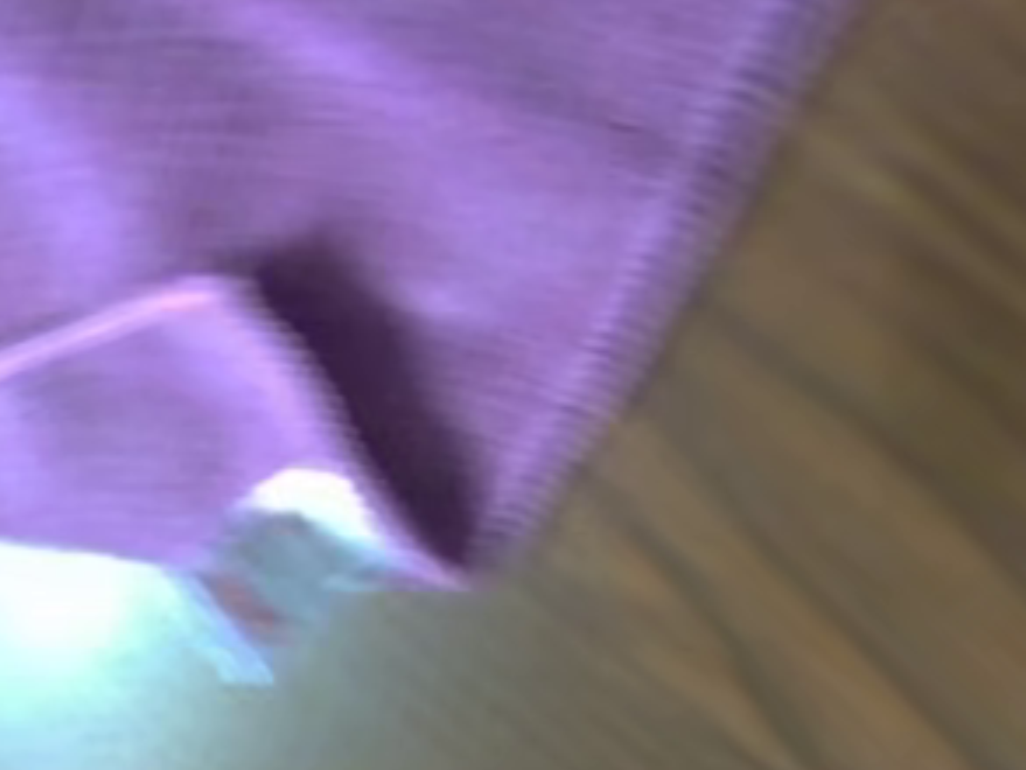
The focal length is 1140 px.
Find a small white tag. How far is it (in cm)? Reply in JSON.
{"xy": [295, 561], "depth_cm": 20.7}
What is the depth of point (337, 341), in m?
0.192
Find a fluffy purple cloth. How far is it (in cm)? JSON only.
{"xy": [22, 197], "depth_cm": 20.0}
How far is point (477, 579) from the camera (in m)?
0.199
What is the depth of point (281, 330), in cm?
19.4
